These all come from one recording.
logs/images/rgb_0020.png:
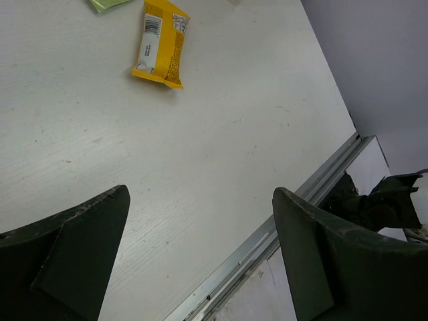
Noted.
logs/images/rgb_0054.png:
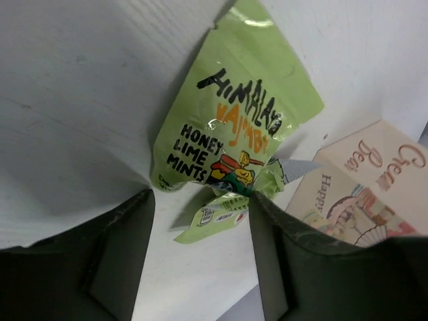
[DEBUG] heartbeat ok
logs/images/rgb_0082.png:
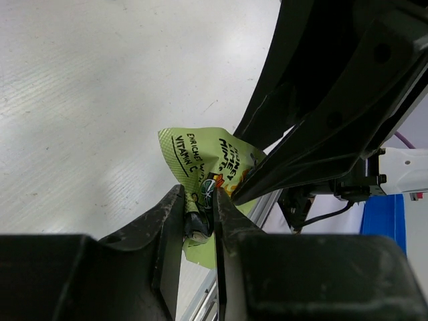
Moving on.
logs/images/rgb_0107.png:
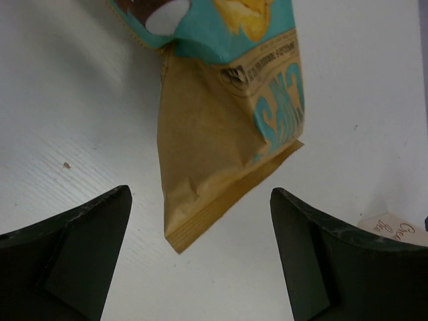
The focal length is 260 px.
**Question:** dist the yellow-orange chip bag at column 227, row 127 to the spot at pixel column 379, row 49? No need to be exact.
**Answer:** About 350 millimeters apart.

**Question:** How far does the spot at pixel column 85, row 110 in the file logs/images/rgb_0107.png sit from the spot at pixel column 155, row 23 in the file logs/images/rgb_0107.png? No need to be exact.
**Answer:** Around 129 millimeters, point to point.

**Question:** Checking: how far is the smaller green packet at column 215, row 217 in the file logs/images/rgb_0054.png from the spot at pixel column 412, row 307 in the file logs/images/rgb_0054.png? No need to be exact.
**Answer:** approx 184 millimeters

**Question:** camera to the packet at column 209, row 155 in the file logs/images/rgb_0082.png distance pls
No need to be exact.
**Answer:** I'd say 134 millimeters.

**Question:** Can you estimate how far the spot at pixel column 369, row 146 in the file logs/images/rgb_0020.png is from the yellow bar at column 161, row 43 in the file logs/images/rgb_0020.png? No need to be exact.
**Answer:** roughly 561 millimeters

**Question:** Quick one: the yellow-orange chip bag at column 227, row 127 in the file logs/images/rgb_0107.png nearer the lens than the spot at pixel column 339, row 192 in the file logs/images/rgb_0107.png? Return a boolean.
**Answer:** True

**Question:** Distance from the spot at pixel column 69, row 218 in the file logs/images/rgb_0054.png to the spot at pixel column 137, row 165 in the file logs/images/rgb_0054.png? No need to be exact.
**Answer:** roughly 43 millimeters

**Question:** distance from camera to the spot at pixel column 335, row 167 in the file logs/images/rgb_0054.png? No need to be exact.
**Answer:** Estimated at 246 millimeters.

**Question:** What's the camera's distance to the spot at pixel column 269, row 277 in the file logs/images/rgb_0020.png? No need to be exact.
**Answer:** It's roughly 383 millimeters from the lens.

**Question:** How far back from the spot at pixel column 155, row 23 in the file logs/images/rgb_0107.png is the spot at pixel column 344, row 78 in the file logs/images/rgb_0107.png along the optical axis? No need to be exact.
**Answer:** Depth difference is 233 millimeters.

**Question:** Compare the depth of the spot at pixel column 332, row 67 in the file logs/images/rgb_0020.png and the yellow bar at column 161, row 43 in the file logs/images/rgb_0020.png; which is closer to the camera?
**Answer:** The yellow bar at column 161, row 43 in the file logs/images/rgb_0020.png is closer.

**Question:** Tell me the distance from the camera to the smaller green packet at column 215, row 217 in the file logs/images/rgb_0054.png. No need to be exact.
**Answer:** That's 213 millimeters.

